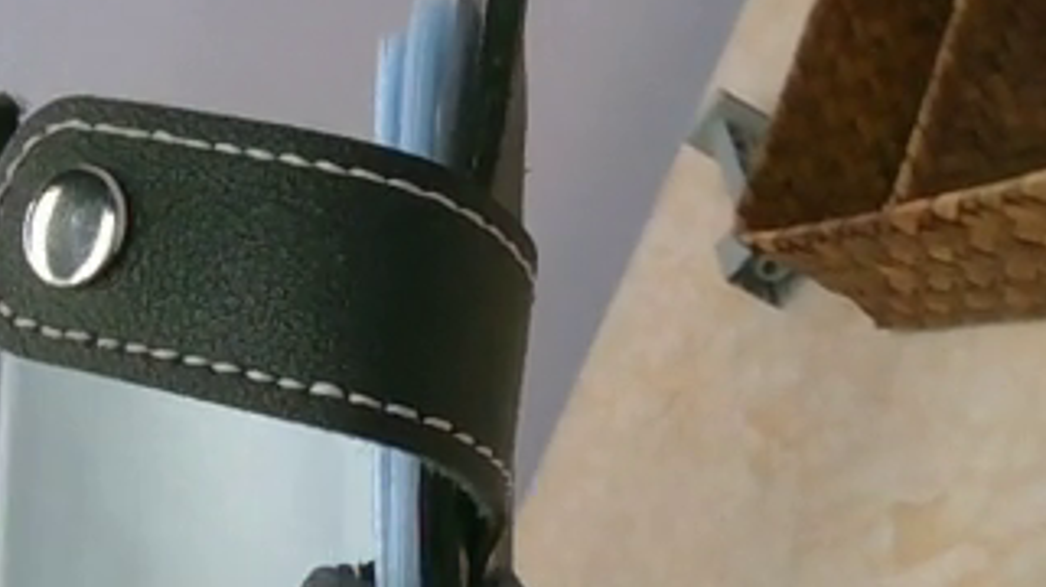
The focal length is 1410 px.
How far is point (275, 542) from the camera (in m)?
0.139
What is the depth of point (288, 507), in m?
0.138
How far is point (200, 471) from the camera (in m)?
0.143
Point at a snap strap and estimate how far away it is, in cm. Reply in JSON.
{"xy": [255, 278], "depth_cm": 11.1}
